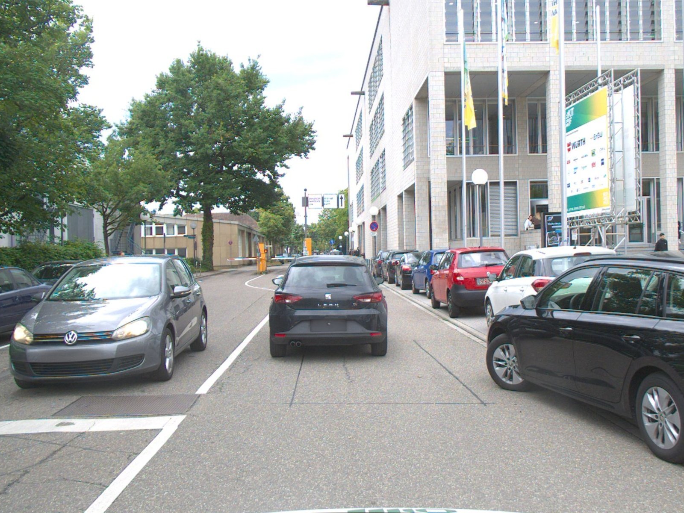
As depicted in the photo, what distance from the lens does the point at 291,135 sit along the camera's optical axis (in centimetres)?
5871

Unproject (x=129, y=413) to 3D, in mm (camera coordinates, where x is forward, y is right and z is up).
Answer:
(6601, -2002, -1410)

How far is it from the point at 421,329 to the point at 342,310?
4316mm

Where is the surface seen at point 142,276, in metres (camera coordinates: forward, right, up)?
(10.72, -3.07, -0.29)

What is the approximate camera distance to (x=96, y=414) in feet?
21.6

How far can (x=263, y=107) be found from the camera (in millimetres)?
55469

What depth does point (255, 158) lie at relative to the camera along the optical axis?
5920 centimetres

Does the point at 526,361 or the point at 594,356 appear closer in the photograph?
the point at 594,356

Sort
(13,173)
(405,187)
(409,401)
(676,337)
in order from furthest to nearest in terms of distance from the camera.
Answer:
(405,187)
(13,173)
(409,401)
(676,337)

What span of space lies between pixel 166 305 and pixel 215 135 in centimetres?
4694

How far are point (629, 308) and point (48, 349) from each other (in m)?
5.86

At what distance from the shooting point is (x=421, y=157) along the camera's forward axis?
120ft

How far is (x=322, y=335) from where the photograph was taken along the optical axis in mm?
9182

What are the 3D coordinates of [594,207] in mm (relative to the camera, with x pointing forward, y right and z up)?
(17917, 6623, 1216)

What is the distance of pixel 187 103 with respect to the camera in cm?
5580

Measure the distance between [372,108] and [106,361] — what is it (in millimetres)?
59435

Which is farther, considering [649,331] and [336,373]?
[336,373]

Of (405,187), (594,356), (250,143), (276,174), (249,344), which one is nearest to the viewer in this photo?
(594,356)

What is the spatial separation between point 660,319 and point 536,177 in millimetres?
32965

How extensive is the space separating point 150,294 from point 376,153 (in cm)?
5332

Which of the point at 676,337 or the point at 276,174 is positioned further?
the point at 276,174

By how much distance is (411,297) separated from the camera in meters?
22.0

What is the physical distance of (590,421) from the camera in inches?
242
